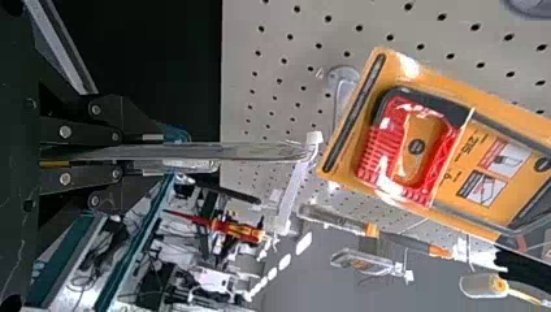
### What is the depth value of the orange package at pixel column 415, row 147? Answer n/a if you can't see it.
It's roughly 24.0 cm from the lens.

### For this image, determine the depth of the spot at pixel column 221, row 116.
39.4 cm.

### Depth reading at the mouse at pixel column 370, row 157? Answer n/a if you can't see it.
n/a

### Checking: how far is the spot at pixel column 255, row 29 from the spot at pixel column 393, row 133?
Just about 16.1 cm.

